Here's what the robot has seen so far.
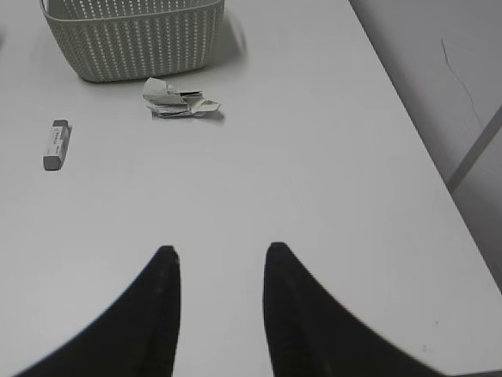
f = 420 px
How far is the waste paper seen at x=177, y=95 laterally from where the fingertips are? 1.8 in left
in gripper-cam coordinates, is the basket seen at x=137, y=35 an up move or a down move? up
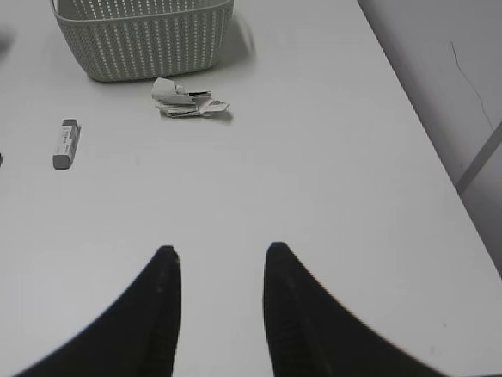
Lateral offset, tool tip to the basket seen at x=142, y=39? 3.3 in left
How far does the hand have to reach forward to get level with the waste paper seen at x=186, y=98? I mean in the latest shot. 15.0 in
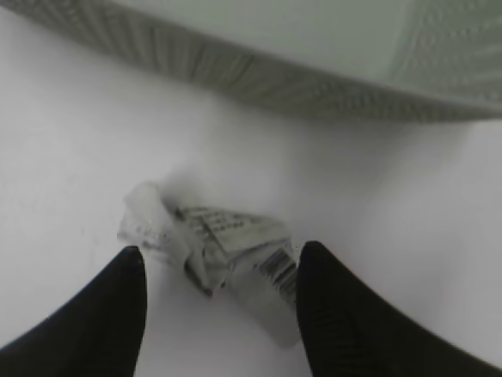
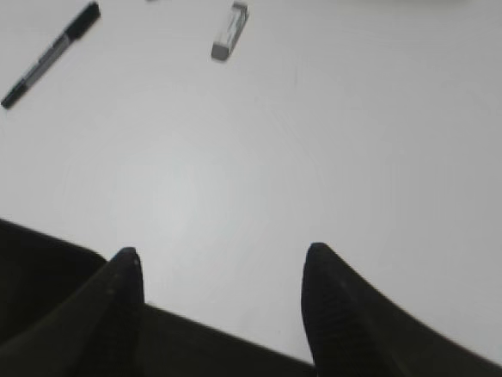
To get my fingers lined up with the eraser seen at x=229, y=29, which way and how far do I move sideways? 0.4 in right
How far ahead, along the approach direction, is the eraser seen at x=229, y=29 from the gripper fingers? 13.4 in
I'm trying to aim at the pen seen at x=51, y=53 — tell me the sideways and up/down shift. 6.3 in left / 0.9 in up
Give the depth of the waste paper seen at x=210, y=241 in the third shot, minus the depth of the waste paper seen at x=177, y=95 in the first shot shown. -12.8 in
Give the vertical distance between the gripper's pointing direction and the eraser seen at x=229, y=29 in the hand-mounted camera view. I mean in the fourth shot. 1.8 in up
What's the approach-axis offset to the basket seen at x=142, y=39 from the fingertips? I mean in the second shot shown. 16.1 in
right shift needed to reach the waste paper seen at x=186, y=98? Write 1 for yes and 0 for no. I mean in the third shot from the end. 0
